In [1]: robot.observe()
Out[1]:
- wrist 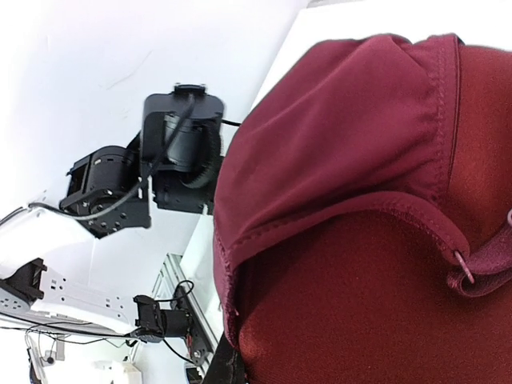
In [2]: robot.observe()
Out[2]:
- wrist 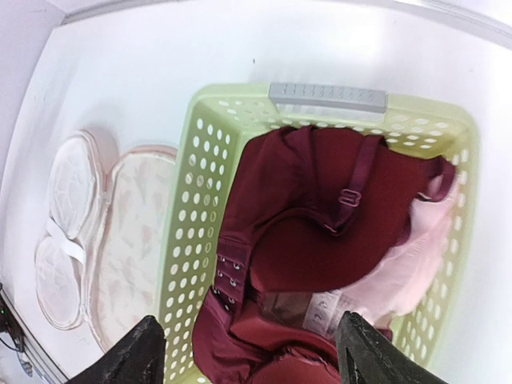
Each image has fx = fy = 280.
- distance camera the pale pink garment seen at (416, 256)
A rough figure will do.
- 0.17 m
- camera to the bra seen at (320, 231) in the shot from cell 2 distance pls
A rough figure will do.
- 0.19 m
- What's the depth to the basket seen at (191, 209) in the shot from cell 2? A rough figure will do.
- 0.22 m
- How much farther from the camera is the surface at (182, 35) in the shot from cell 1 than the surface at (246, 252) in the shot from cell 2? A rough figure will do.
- 0.30 m
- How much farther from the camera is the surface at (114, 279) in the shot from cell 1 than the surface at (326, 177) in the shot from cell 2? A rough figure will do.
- 0.45 m
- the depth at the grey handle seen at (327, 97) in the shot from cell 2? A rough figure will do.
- 0.17 m
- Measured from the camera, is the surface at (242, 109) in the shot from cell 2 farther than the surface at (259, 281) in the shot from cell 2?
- yes
